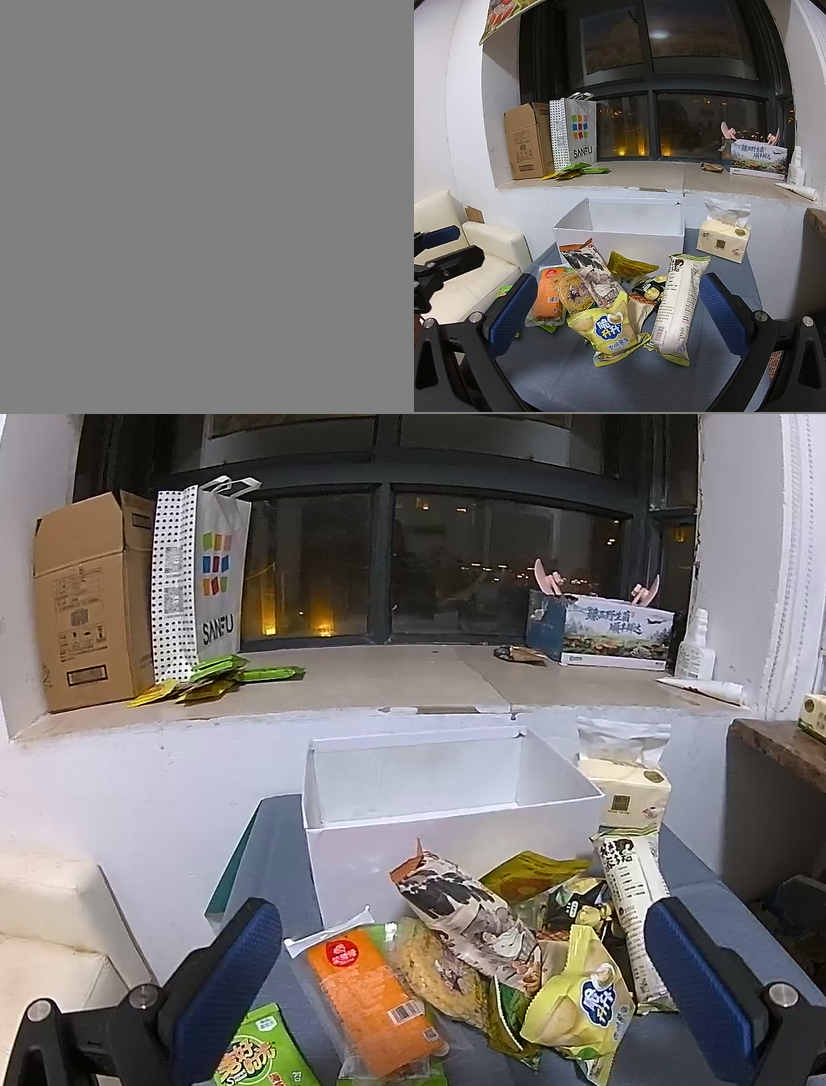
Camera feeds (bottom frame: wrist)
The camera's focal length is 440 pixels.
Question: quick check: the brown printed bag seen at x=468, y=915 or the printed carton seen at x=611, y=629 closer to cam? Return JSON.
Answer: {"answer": "brown printed bag"}

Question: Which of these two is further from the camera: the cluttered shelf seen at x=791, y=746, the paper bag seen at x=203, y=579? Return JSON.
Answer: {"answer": "paper bag"}

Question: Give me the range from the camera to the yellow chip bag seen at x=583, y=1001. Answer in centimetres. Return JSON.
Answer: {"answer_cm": 23.8}

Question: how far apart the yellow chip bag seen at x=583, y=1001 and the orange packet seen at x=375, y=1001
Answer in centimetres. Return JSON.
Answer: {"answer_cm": 14.7}

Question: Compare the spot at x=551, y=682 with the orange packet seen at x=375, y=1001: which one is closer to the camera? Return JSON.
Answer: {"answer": "orange packet seen at x=375, y=1001"}

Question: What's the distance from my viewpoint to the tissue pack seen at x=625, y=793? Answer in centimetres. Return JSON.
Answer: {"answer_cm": 53.1}

